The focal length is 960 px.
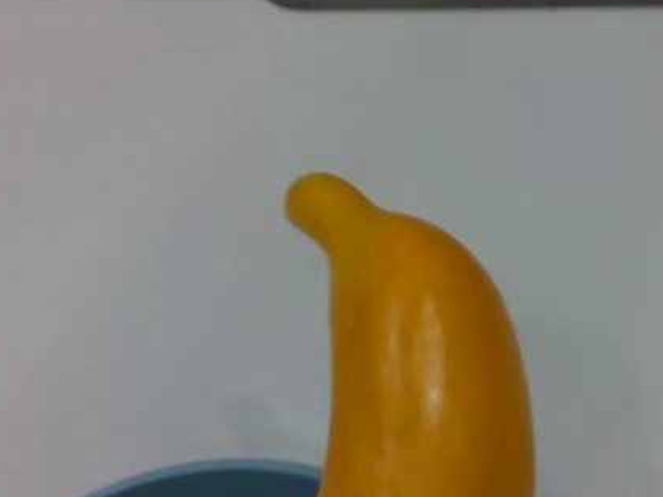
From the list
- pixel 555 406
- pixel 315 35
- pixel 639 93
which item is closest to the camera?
pixel 555 406

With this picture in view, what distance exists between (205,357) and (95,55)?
309 millimetres

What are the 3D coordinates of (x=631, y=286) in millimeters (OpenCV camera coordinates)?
(107, 14, 346)

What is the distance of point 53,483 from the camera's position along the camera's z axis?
1.136 feet

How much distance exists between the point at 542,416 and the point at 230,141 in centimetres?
24.2

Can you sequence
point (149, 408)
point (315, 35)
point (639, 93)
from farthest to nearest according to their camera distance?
1. point (315, 35)
2. point (639, 93)
3. point (149, 408)

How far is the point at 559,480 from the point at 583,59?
23.7 cm

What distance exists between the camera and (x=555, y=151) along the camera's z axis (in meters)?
0.42

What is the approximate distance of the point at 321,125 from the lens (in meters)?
0.48

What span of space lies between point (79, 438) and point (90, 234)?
130 mm

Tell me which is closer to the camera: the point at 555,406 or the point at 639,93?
the point at 555,406

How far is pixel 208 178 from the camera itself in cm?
47.3

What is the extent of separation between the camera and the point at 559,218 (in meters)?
0.38

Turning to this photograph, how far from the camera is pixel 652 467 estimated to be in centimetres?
28.8

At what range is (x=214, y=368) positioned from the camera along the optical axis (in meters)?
0.37

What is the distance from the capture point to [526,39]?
0.49 meters

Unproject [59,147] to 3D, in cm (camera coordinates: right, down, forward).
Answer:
(-15.0, -5.6, 53.6)

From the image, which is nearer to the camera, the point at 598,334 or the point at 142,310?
the point at 598,334

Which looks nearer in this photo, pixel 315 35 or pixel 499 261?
pixel 499 261

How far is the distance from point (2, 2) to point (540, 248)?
0.51m

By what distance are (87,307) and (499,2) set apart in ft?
0.93

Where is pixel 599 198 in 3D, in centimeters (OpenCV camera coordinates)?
(10.6, -2.0, 38.5)

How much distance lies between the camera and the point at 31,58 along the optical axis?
0.64 m
